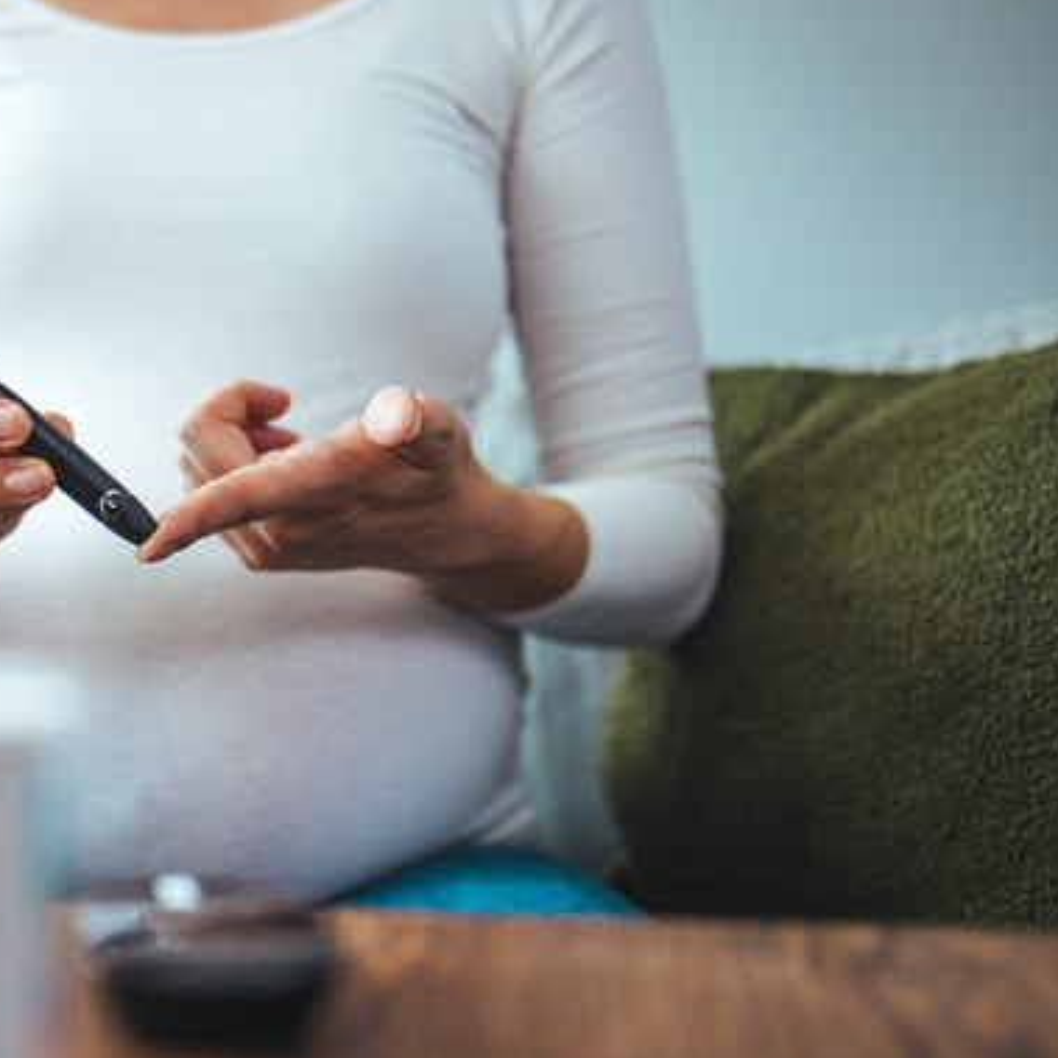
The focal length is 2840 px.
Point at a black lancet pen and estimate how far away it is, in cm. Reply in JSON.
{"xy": [43, 442], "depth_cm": 101.2}
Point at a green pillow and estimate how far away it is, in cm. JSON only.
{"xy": [897, 654], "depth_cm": 114.7}
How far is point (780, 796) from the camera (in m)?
1.190
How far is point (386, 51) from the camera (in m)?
1.234
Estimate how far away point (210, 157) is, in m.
1.208
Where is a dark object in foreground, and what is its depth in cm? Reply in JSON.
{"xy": [216, 970], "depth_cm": 72.1}
